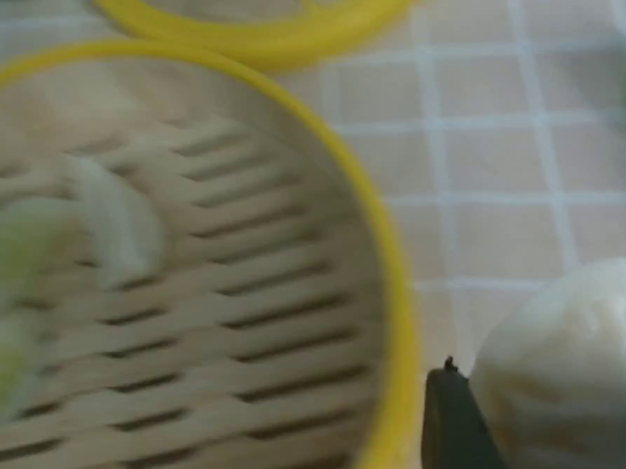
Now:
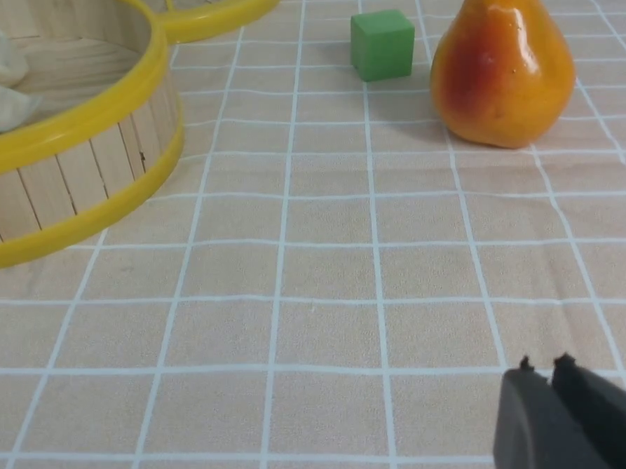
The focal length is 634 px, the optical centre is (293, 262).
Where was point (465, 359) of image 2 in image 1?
out of view
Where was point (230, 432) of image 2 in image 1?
out of view
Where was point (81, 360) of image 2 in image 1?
out of view
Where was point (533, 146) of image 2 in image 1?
out of view
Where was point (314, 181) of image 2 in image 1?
out of view
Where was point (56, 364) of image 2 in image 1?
out of view
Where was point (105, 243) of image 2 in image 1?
out of view
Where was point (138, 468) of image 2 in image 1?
out of view
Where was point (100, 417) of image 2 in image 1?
out of view
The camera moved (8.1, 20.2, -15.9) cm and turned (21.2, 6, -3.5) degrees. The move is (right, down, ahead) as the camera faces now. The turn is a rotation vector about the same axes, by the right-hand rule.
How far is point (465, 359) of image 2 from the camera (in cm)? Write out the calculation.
Match in image 1: out of view, so can't triangulate
Depth by eye ~ 27.0 cm
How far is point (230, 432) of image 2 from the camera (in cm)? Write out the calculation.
Match in image 1: out of view, so can't triangulate
Depth by eye ~ 25.0 cm
